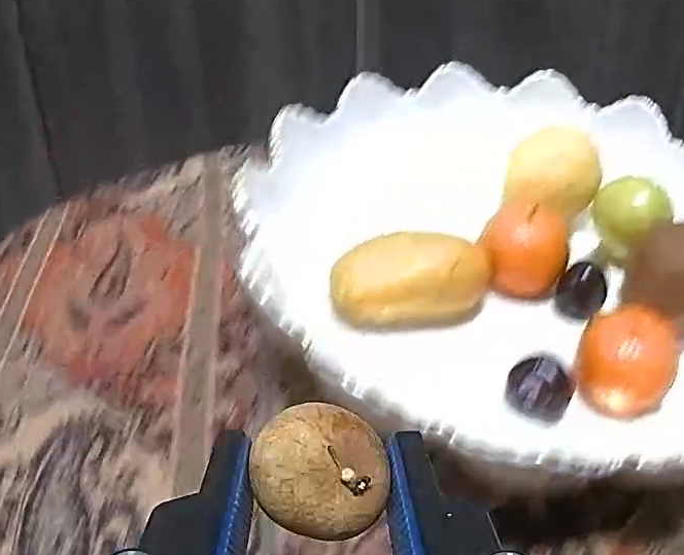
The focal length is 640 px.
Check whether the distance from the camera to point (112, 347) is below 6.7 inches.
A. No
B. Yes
A.
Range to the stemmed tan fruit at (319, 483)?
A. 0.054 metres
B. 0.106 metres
B.
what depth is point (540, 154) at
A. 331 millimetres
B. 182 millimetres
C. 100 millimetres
A.
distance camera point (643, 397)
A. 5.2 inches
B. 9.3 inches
B.
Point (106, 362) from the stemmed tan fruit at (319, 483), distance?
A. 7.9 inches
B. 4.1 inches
A.
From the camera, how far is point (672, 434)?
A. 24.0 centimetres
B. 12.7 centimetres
A.
